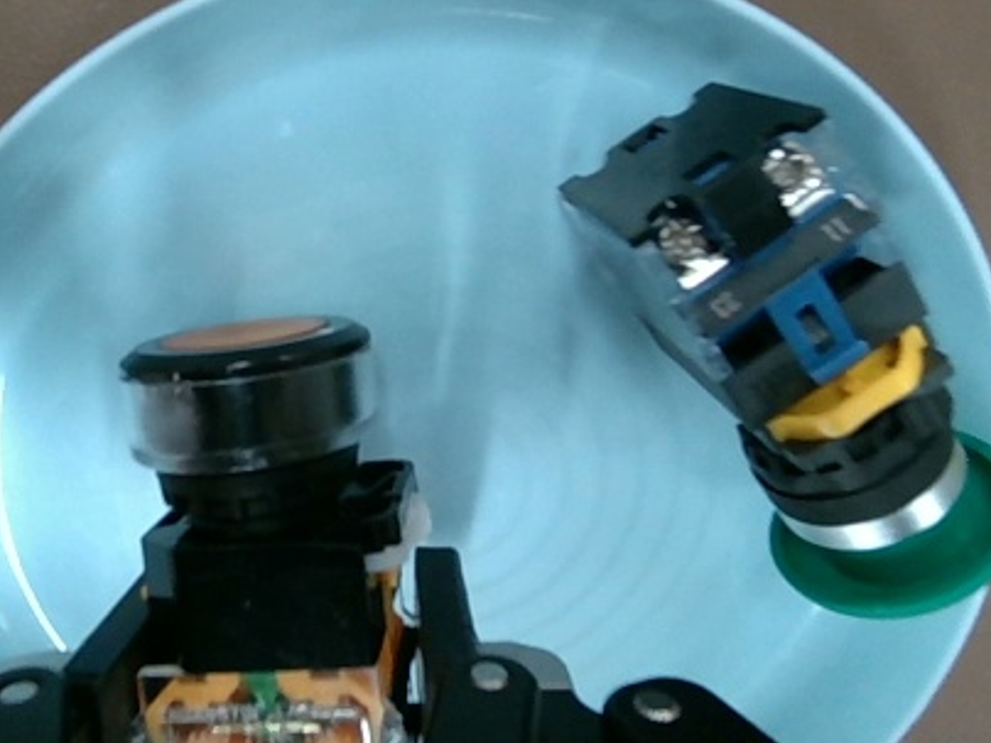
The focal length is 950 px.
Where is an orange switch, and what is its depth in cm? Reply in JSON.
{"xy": [248, 383], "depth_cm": 12.5}
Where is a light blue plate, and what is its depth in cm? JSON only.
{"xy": [62, 280], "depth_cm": 15.3}
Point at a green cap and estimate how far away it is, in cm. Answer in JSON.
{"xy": [906, 567], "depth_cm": 14.2}
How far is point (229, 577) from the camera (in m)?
0.126
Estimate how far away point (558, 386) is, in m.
0.167
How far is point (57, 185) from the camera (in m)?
0.144
